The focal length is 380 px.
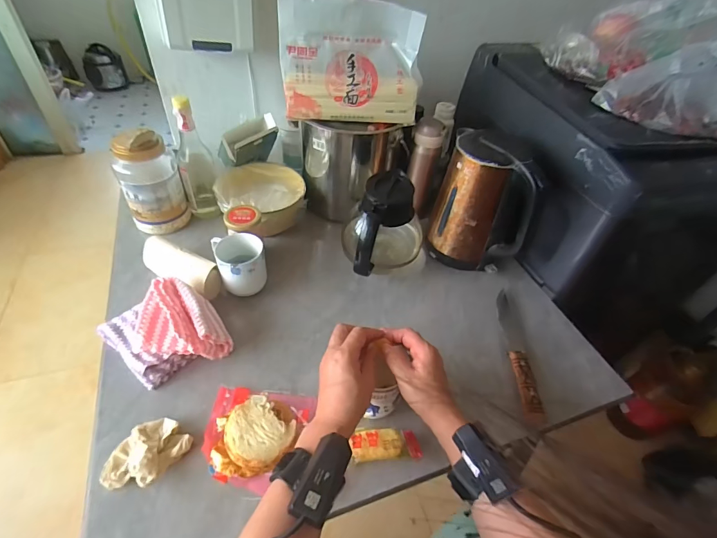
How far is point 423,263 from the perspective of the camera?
0.770m

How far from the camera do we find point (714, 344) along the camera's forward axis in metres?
1.029

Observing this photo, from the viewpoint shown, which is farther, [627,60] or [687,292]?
[687,292]

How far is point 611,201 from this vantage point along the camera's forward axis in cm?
59.5

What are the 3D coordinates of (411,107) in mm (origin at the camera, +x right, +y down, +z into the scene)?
(94, -286, 677)

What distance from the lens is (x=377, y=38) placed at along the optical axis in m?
0.632

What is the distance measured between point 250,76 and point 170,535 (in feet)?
2.739

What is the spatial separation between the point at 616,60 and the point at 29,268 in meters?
1.823

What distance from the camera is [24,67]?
1.624 m

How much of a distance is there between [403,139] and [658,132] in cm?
41.8

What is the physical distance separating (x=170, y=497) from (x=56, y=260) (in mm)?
1333

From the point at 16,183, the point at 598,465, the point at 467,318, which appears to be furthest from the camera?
the point at 16,183

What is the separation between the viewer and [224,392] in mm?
545

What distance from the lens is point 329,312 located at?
26.71 inches

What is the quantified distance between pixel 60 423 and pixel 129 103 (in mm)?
2018

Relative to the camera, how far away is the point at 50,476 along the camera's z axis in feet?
3.372

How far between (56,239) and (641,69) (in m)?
1.827

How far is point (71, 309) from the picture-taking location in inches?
50.66

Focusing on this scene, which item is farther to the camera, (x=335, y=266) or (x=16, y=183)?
(x=16, y=183)

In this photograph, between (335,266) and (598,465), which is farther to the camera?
(598,465)

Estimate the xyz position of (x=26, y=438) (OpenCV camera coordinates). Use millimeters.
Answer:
(-900, 460, 1035)

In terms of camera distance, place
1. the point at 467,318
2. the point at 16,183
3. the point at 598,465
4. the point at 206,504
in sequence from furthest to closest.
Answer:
the point at 16,183, the point at 598,465, the point at 467,318, the point at 206,504

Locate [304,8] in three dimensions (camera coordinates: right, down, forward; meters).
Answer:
(-0.083, -0.404, 0.592)
